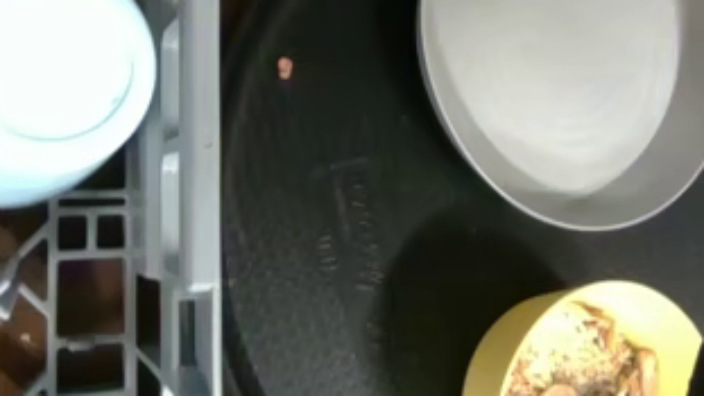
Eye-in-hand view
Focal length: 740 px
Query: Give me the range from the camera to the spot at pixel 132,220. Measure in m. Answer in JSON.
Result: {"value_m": 0.270}
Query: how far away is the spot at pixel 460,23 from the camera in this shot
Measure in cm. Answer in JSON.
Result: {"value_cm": 34.4}
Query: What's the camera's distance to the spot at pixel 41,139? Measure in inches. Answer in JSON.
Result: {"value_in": 7.0}
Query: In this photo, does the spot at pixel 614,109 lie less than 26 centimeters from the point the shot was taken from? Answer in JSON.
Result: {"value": false}
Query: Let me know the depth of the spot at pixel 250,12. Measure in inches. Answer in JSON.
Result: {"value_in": 11.7}
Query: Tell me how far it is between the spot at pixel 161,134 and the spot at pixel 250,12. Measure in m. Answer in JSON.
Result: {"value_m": 0.088}
